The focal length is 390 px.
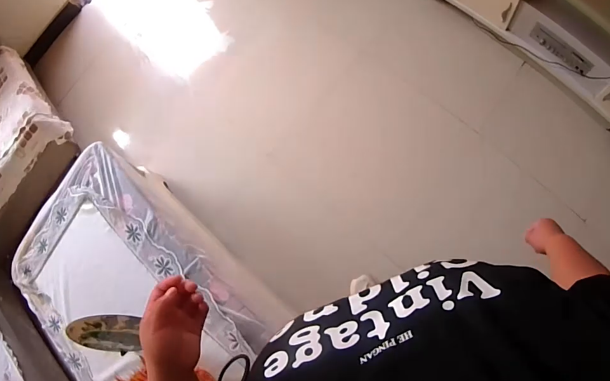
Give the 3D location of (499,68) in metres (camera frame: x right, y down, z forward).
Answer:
(0.770, -0.460, 1.343)

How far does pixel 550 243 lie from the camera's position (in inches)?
21.98

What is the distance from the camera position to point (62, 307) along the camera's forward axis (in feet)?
3.565

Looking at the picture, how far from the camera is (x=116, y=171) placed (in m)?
1.157

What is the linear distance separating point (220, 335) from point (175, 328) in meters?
0.604

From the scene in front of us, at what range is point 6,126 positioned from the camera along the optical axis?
4.194ft

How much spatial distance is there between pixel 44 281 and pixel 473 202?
1504 mm

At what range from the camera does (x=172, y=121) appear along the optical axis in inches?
63.47

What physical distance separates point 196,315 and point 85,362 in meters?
0.917

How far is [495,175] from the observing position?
127.2cm

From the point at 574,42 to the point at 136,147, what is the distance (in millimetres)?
1818

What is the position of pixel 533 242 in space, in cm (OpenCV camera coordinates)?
(39.5, 10.1, 59.2)

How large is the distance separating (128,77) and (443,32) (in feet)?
4.632

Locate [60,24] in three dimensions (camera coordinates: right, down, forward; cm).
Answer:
(-139.1, -88.7, 173.2)

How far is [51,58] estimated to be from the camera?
1.782 m

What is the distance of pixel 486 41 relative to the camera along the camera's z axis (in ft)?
4.446

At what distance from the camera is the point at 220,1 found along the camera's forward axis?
177.5cm
